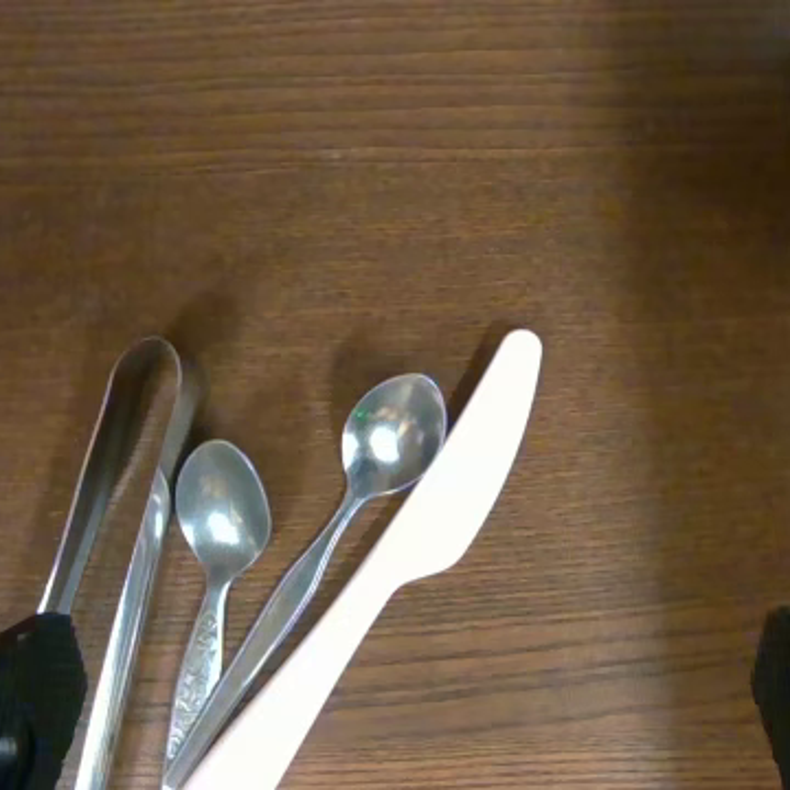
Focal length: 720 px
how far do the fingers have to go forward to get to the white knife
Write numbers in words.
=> ten centimetres
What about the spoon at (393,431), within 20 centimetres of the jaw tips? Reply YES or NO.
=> YES
